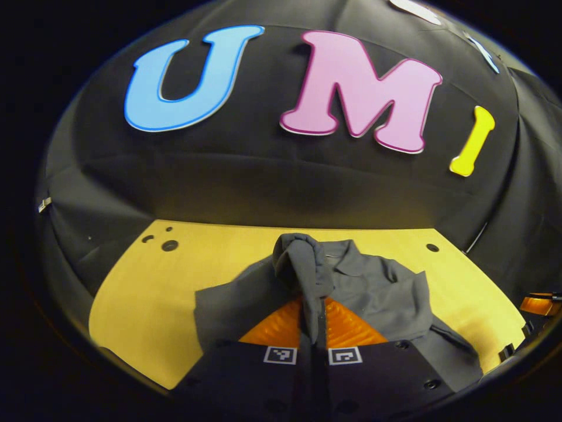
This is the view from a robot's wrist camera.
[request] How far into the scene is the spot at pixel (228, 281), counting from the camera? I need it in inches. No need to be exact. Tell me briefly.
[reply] The spot at pixel (228, 281) sits about 15in away.
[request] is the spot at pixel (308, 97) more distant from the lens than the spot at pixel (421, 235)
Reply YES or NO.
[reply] NO.
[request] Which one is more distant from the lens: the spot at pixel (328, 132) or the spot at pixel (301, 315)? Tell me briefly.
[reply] The spot at pixel (328, 132), it's more distant.
